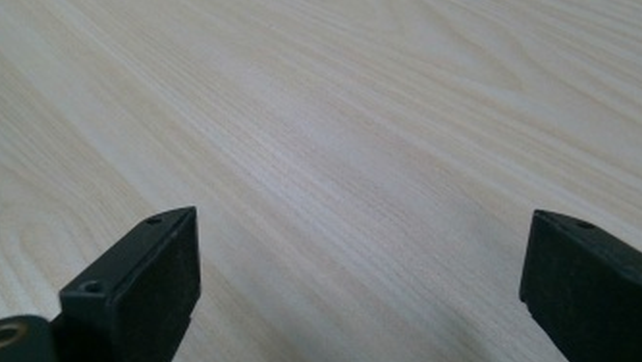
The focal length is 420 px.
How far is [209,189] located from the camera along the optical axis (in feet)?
0.489

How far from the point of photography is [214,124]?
0.165 m

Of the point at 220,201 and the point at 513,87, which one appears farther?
the point at 513,87

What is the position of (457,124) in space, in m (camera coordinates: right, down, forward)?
(0.052, -0.021, 0.159)

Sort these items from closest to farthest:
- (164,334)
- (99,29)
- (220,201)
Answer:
(164,334)
(220,201)
(99,29)

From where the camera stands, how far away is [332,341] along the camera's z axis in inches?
4.70

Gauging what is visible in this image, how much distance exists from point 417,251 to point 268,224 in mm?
50

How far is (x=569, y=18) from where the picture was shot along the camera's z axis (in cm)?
18.7

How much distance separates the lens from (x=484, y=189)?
0.143 meters

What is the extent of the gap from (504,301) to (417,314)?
2.6 cm

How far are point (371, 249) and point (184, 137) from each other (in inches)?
3.31

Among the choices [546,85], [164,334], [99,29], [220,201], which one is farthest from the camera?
[99,29]

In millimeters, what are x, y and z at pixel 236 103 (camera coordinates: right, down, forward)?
(-34, -31, 170)

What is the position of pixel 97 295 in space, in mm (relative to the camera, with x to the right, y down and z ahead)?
(-33, 17, 61)

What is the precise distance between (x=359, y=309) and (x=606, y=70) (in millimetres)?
140

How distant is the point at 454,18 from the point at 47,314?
196mm

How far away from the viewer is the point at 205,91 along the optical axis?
0.572 feet

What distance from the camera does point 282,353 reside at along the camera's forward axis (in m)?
0.118

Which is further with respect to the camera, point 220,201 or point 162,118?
point 162,118

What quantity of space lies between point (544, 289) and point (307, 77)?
0.401 feet

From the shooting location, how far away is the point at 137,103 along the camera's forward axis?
0.173 m

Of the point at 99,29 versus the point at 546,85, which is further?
the point at 99,29

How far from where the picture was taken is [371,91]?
0.557 ft
